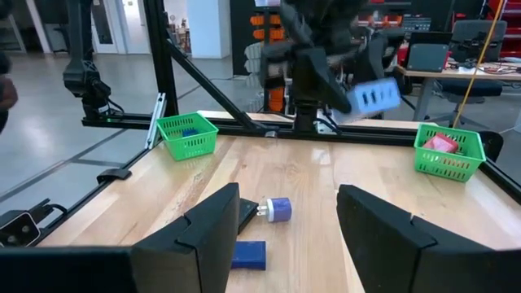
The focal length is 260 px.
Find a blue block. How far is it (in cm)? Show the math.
Position in the image: (248, 259)
Edges: (248, 242), (248, 268)
Size in pixels = 268 - 242 = 26 px
Actual size ≈ 3.2 cm
Distance = focal length · actual size / size in pixels = 260 · 3.2 / 26 = 32.0 cm
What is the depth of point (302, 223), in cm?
39.9
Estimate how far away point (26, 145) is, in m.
2.518
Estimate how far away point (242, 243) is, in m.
0.342
